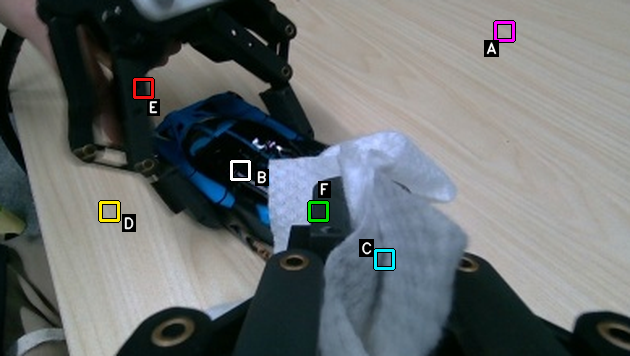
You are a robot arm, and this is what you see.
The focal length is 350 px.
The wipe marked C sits 8.0 centimeters from the camera.
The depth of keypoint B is 18.0 centimeters.
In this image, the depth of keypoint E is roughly 15.0 centimeters.
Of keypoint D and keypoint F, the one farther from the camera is keypoint D.
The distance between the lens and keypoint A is 29.5 centimeters.
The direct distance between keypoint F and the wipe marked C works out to 2.1 centimeters.
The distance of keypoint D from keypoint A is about 32.8 centimeters.
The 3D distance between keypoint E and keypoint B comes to 5.8 centimeters.
